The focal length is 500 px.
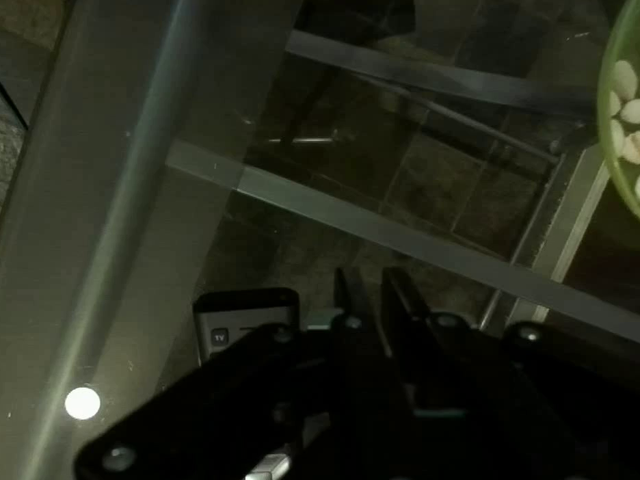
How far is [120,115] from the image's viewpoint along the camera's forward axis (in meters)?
0.24

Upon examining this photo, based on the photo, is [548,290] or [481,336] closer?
[481,336]

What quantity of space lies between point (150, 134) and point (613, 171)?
232 millimetres

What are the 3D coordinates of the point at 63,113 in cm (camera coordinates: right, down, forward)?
(-12.5, -6.2, 23.7)

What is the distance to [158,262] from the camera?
0.27 m

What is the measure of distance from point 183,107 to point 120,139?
36 millimetres

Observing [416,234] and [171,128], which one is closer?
[171,128]

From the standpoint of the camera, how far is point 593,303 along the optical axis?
29.9 cm

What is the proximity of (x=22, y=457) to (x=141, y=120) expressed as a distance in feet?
0.66

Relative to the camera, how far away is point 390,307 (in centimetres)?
16.1

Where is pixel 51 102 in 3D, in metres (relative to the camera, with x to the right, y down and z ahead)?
(-0.130, -0.067, 0.234)

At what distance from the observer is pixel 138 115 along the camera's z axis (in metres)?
0.25

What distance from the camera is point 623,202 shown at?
28.1 cm

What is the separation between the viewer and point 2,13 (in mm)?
906

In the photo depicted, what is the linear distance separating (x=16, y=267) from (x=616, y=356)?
0.837ft

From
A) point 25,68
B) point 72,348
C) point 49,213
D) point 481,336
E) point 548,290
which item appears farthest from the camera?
point 25,68

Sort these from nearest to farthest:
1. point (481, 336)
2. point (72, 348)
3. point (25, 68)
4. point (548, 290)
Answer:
point (481, 336), point (72, 348), point (548, 290), point (25, 68)

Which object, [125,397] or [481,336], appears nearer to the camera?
[481,336]

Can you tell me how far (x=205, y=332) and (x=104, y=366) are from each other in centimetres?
8.2

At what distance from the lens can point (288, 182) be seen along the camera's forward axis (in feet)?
0.87

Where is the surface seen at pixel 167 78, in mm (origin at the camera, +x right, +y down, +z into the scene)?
(-77, -81, 247)

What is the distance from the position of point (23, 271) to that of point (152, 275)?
0.06m

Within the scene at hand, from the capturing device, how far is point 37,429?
0.890 ft
